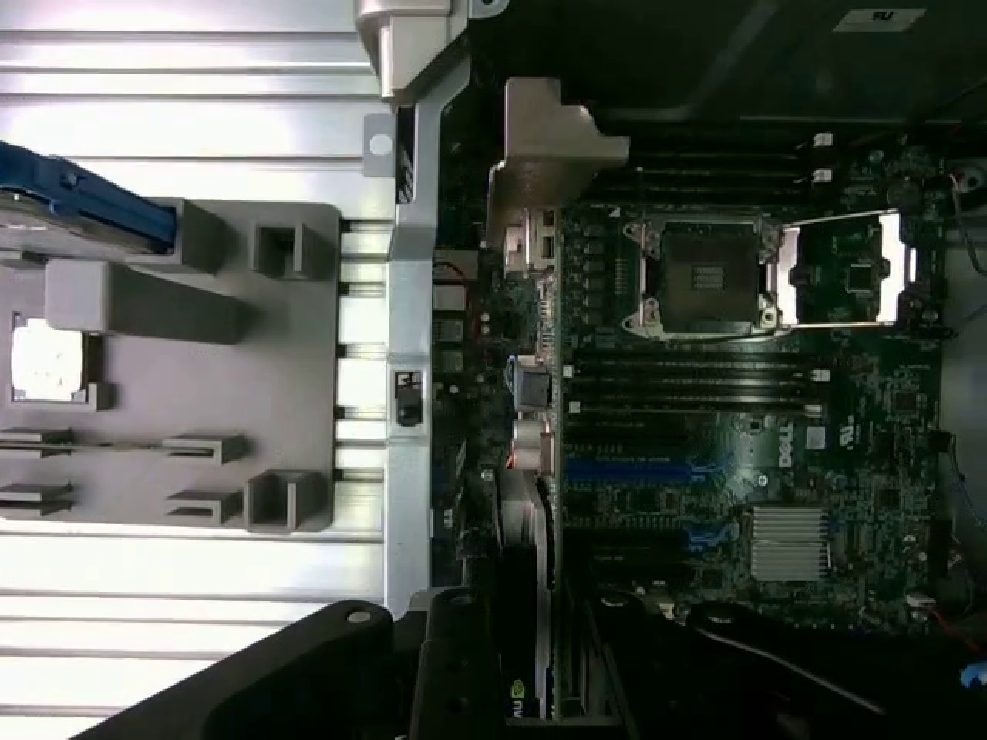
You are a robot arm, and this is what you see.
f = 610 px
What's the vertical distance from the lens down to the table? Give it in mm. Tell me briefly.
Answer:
It's 379 mm up.
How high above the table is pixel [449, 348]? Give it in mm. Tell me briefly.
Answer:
Its height is 31 mm.
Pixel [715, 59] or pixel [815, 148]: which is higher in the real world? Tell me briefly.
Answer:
Pixel [715, 59] is higher.
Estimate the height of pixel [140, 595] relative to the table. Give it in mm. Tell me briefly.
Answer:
It's 0 mm up.
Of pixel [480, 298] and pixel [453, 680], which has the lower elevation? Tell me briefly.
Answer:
Pixel [480, 298] is lower.
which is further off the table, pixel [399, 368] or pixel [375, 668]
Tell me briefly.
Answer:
It's pixel [375, 668].
